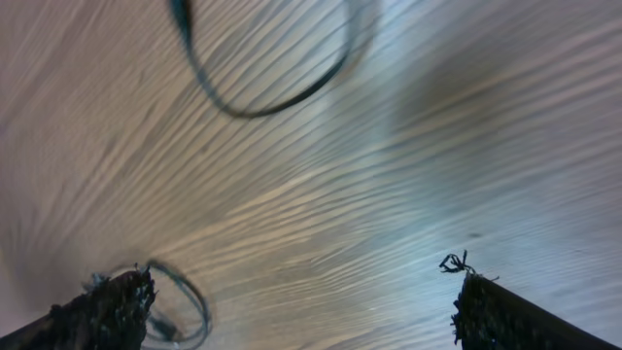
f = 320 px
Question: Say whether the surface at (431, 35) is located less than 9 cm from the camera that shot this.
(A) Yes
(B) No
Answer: (B)

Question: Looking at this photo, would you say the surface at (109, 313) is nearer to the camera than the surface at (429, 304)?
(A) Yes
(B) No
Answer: (A)

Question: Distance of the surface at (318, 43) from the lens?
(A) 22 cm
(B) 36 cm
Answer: (A)

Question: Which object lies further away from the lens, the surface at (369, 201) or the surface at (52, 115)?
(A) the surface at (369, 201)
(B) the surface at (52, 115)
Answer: (B)

